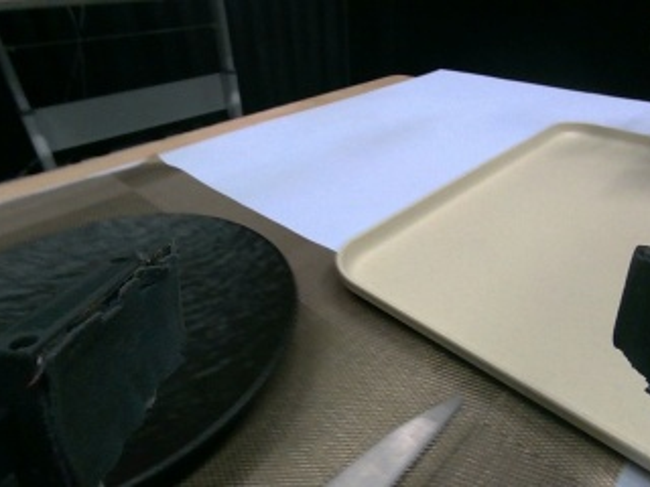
**Question:** Which is the far one, point [3, 260] or point [529, 374]?
**Answer:** point [3, 260]

**Question:** Camera distance of the plate located at [232, 295], in millimetres? A rough figure will do. Just the number.
**Answer:** 250

**Question:** Distance from camera to point [604, 108] minus distance to point [27, 289]: what is it, in millimetres? A rough figure will do. Just the number.
**Answer:** 287

**Question:** Between point [545, 201] and the plate located at [232, 295], what's the distance, in millimetres? A rough figure will do. Just the number.
**Answer:** 254

**Question:** the depth at point [545, 201], in millimetres? A rough figure will do. Just the number.
**Answer:** 342

**Question:** In this image, which is closer: point [494, 331] or point [496, 138]?
**Answer:** point [494, 331]

**Question:** How far are point [529, 374] and point [494, 331] from each other, in millimetres? A rough figure will do. Just the number.
**Answer:** 30

